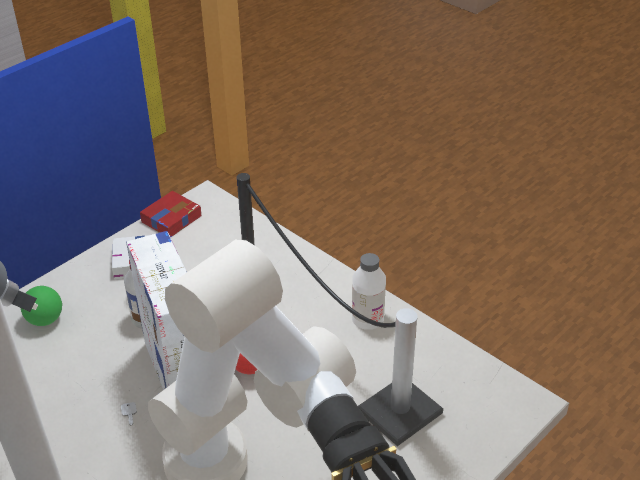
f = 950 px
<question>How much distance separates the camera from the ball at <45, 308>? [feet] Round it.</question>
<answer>About 5 ft</answer>
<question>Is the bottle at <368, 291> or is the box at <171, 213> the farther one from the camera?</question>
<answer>The box</answer>
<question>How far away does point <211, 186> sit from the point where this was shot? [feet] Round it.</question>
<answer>About 6 ft</answer>
